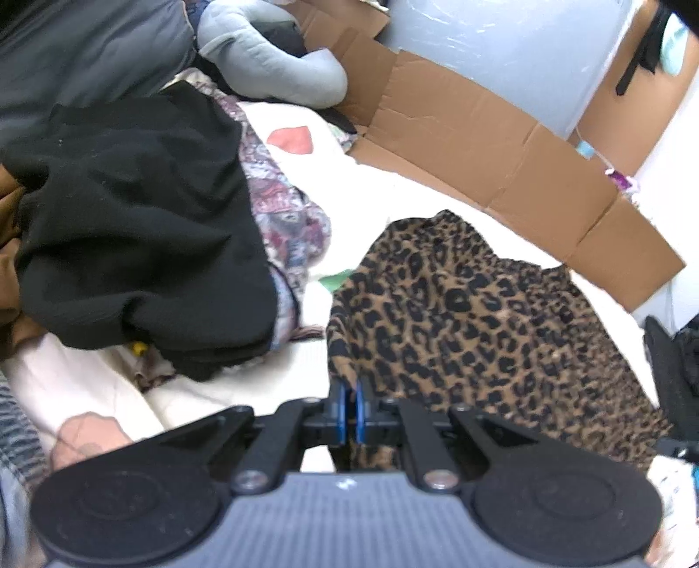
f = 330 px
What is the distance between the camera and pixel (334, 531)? Roughly 4.7 centimeters.
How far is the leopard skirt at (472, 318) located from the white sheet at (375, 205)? Roughly 18.8 centimeters.
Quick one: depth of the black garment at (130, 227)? Roughly 16.7 centimeters.
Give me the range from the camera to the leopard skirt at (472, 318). Roughly 32.5 centimeters.
